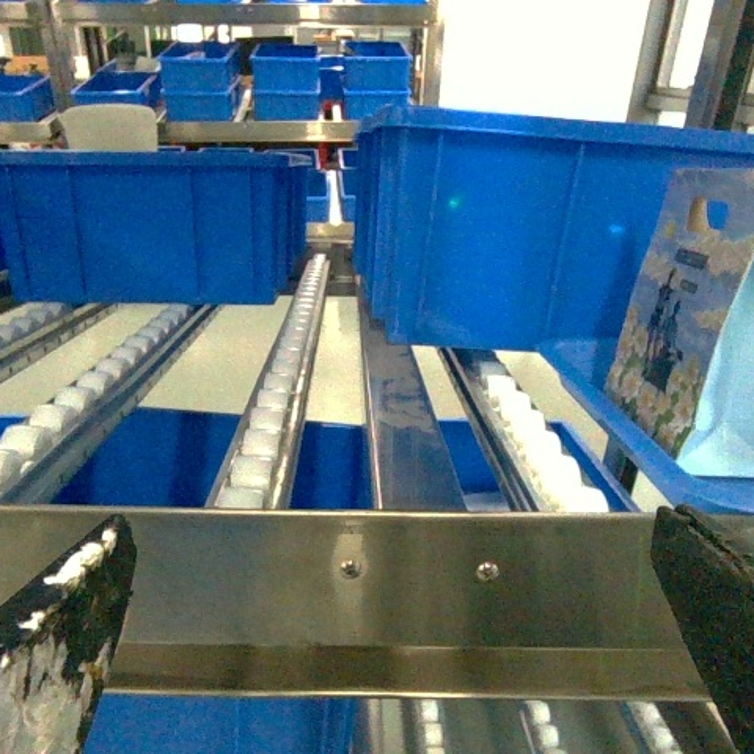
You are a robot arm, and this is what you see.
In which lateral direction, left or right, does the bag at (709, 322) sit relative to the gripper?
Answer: right
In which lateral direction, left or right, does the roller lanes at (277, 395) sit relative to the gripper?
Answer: left
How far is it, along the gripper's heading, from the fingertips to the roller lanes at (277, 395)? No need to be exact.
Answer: 32 centimeters
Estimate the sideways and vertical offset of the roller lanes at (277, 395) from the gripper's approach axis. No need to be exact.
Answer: left: 6 centimeters, then down: 17 centimeters
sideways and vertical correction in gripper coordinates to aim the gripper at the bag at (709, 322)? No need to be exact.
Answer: right: 17 centimeters, then down: 6 centimeters
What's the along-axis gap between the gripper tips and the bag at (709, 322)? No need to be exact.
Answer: 21 centimeters
